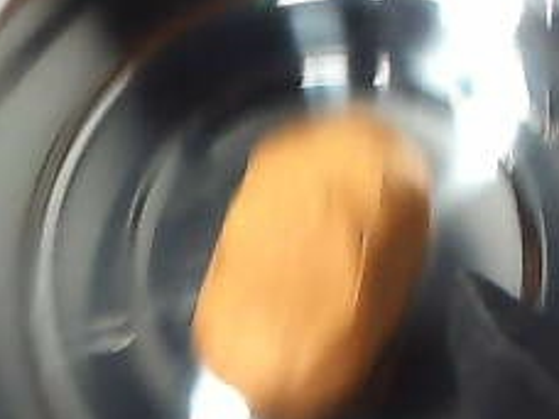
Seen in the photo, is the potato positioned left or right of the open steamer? right
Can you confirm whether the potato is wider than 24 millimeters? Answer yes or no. yes
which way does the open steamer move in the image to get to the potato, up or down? down
